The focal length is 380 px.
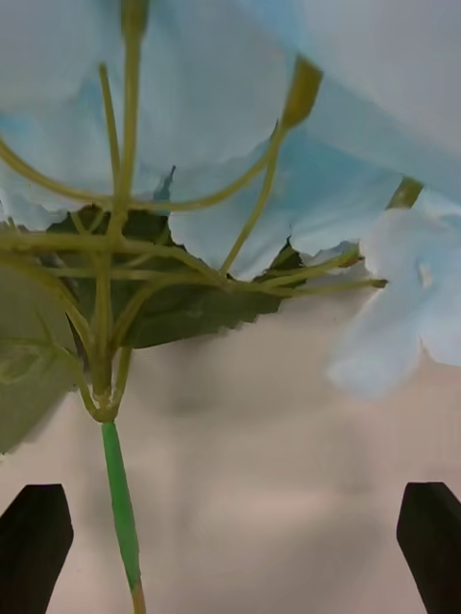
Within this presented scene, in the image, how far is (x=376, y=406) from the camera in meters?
0.115

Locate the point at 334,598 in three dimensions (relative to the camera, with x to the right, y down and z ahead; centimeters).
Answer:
(3.4, 9.1, 11.7)

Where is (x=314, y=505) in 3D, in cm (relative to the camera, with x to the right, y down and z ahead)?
(2.8, 6.1, 11.7)

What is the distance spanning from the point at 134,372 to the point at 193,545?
5.8 centimetres

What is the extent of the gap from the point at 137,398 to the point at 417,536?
83mm

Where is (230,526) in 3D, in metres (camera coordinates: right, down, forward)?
(0.001, 0.069, 0.118)

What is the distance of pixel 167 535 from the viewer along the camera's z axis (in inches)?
4.67

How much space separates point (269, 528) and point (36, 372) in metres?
0.087

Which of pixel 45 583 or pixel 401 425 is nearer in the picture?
pixel 45 583

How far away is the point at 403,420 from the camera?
0.115 m

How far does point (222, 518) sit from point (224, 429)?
29 millimetres

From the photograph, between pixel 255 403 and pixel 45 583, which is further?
pixel 255 403

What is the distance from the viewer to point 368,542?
4.57 inches

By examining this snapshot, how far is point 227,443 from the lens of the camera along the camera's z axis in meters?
0.117

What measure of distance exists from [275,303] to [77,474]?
0.083m

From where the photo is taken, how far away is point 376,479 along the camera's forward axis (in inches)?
4.55

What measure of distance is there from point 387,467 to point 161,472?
70mm

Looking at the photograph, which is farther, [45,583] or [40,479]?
[40,479]

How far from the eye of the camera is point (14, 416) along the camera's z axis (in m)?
0.117

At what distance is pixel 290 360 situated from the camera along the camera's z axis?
11.6 centimetres

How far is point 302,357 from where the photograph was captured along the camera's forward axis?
4.56 inches
